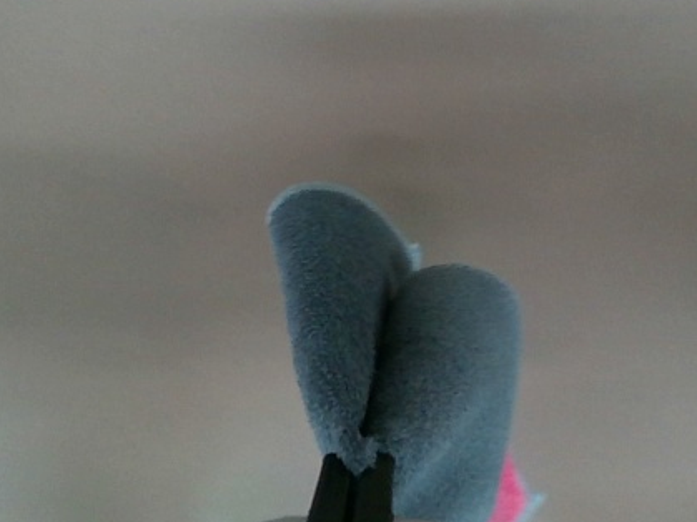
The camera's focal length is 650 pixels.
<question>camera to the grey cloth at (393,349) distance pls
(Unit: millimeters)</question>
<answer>183 millimeters.</answer>
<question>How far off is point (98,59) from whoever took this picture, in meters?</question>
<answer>0.383 meters.</answer>
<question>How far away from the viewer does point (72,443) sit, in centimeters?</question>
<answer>53.5 centimeters.</answer>
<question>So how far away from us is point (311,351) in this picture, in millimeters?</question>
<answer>176 millimeters.</answer>
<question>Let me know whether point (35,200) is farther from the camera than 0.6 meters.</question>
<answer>No.</answer>
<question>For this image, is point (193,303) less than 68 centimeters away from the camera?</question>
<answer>Yes.</answer>
